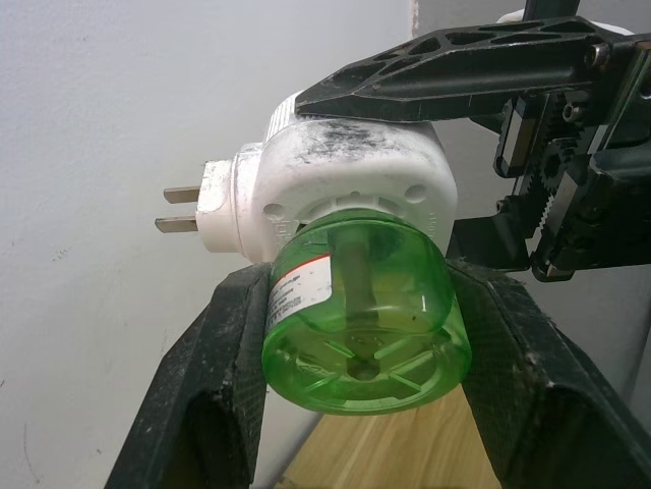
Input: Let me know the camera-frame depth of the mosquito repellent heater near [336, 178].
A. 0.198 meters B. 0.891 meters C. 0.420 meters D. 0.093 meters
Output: D
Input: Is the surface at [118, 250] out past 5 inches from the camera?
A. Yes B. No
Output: A
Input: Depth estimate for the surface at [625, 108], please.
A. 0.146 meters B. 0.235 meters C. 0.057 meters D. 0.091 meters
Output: D
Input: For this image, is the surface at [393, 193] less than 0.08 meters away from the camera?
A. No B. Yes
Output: A
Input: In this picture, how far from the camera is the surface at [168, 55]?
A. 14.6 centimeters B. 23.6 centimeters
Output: B
